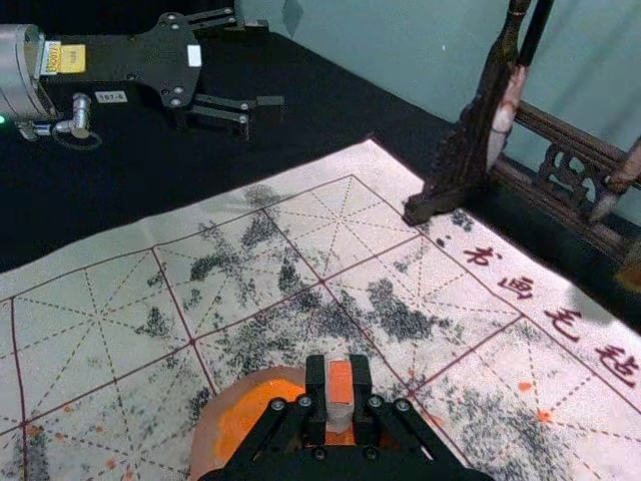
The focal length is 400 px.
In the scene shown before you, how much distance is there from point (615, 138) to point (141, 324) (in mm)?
394

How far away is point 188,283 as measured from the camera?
289 mm

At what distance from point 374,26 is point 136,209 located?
0.37m

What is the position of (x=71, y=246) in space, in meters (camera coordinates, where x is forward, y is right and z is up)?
(0.314, -0.198, -0.004)

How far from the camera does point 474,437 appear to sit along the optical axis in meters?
0.21

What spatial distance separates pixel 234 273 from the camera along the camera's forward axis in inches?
11.68

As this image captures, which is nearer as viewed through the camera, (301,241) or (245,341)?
(245,341)

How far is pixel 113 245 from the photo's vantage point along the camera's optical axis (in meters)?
0.32

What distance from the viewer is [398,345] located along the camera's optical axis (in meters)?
0.25

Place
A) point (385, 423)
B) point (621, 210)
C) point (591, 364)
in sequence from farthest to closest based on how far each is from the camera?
point (621, 210) → point (591, 364) → point (385, 423)

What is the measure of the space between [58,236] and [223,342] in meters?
0.18

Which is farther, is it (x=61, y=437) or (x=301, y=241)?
(x=301, y=241)

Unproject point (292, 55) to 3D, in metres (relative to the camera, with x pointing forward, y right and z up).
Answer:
(0.615, -0.040, 0.290)

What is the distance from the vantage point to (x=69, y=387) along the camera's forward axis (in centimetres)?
23.2

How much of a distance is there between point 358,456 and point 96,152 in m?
0.42

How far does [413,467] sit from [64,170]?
41.7 cm

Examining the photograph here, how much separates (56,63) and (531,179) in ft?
1.05

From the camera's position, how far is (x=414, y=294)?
28.0cm

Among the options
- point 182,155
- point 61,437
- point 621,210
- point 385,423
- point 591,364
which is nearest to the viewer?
point 385,423

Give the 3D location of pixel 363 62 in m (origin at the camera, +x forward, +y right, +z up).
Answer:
(0.541, 0.062, 0.246)

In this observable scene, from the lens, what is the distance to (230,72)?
0.57 m

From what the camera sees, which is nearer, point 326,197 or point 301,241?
point 301,241

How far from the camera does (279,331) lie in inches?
10.26
